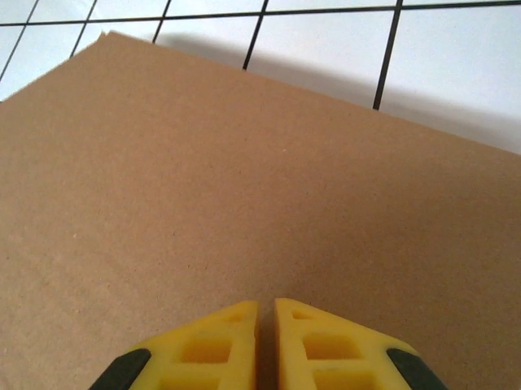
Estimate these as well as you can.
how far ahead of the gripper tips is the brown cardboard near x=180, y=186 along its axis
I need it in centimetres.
About 6.1 cm along the axis.
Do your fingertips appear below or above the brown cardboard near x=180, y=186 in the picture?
The fingertips appear below the brown cardboard near x=180, y=186 in the picture.
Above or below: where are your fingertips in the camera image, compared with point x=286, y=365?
In the camera image, the fingertips are above point x=286, y=365.
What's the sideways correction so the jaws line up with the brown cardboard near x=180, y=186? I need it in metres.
I'd say 0.037 m left.
